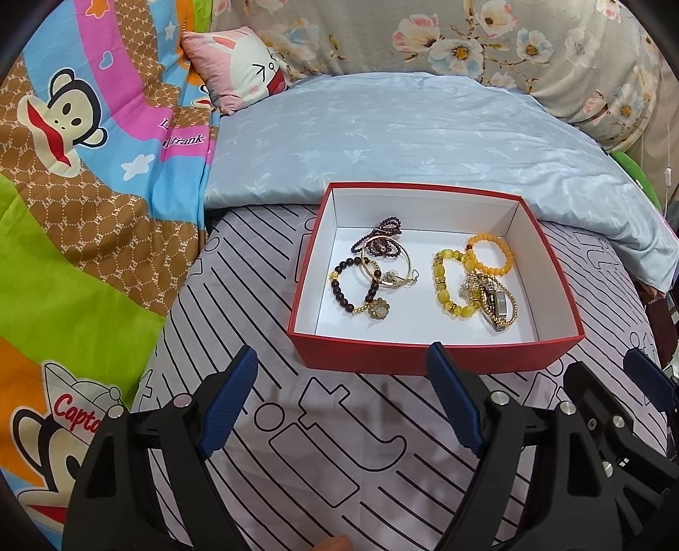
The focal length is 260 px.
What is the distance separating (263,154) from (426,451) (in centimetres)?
46.1

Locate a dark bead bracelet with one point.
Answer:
[346,288]

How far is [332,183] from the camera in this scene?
0.896 ft

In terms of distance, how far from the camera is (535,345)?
13.7 centimetres

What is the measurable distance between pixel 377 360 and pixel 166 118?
0.571 meters

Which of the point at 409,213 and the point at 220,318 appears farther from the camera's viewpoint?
the point at 409,213

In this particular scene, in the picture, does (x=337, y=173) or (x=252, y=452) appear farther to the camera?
(x=337, y=173)

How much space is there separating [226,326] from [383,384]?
0.520 ft

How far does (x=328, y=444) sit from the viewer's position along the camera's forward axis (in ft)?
0.555

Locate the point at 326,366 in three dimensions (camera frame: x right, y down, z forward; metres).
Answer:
(-0.010, 0.073, 0.199)

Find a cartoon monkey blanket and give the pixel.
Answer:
(93,161)

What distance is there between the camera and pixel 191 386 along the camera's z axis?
0.199 meters

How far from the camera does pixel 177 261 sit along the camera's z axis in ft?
1.061

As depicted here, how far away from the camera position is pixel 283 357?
218 mm

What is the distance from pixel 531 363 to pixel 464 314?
82 mm

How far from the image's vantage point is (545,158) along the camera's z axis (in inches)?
14.80

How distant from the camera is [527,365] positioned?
0.553 feet

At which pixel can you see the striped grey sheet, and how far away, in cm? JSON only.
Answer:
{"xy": [263, 322], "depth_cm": 24.1}

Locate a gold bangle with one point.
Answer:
[393,265]

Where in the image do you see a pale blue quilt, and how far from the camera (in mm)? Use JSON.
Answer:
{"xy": [403, 140], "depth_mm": 399}

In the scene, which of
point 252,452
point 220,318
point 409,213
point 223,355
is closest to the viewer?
point 252,452

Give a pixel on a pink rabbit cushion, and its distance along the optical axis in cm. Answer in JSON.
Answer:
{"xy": [242, 68], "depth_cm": 57.3}

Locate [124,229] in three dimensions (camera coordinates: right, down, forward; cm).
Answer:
(-29.6, -6.4, 26.5)
